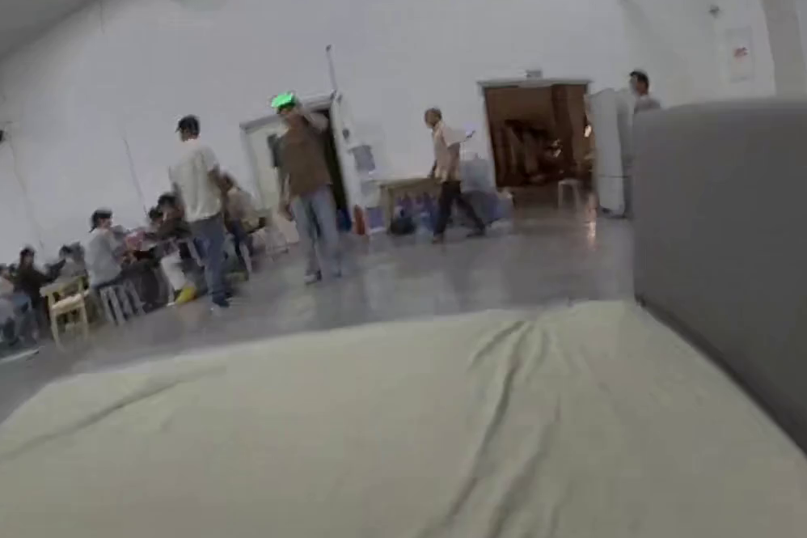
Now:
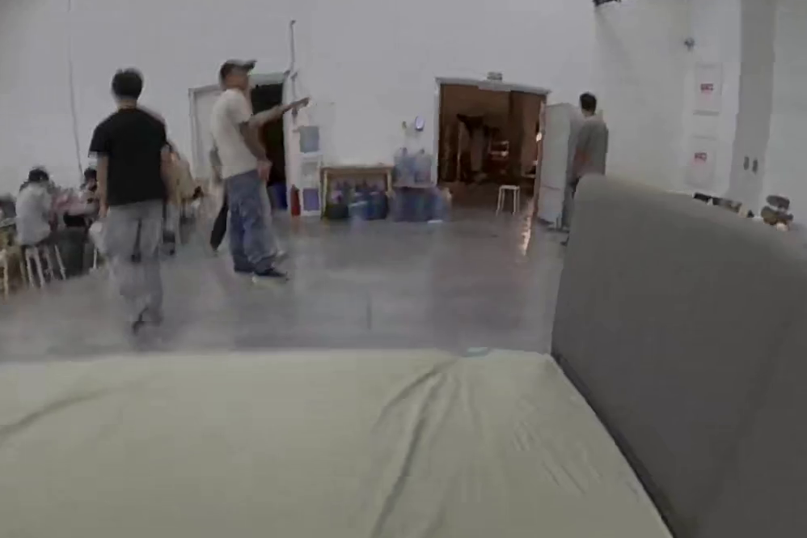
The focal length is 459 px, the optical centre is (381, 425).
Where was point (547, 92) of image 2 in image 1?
[587, 82]
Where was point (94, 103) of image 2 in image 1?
[150, 149]
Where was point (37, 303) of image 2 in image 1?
[118, 339]
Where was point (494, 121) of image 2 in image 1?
[541, 123]
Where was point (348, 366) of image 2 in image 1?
[431, 330]
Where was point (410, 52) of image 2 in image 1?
[447, 60]
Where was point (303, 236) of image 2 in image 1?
[371, 253]
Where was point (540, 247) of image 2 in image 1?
[608, 234]
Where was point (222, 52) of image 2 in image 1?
[270, 90]
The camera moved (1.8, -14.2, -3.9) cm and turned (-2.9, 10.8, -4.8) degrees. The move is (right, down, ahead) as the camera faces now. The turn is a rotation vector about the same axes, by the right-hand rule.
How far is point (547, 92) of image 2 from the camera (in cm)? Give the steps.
Same point in image 1: (587, 82)
Lens distortion: too large to triangulate
Estimated depth ≈ 528.8 cm
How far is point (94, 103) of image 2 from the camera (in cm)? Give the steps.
Same point in image 1: (150, 149)
Lens distortion: too large to triangulate
Estimated depth ≈ 484.9 cm
